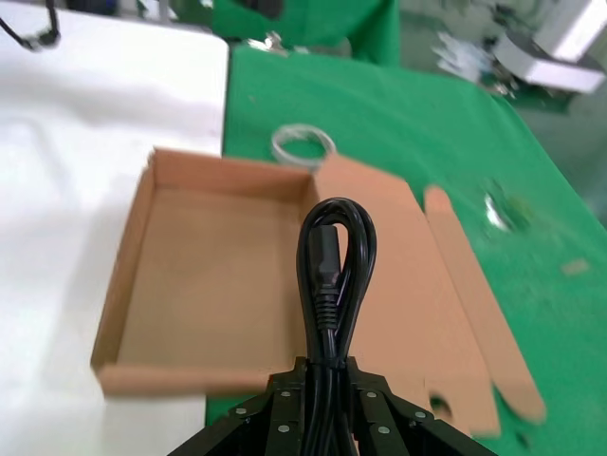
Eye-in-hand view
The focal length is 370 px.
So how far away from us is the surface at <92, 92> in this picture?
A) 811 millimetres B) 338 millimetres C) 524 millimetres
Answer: C
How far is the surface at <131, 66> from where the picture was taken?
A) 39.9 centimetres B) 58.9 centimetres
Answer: B
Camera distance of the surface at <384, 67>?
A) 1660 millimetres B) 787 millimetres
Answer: B
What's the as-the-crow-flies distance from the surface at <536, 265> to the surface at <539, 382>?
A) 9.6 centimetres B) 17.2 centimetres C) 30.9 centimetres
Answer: B
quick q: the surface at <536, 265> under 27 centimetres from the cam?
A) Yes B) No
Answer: B
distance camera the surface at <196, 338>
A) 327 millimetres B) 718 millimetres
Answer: A
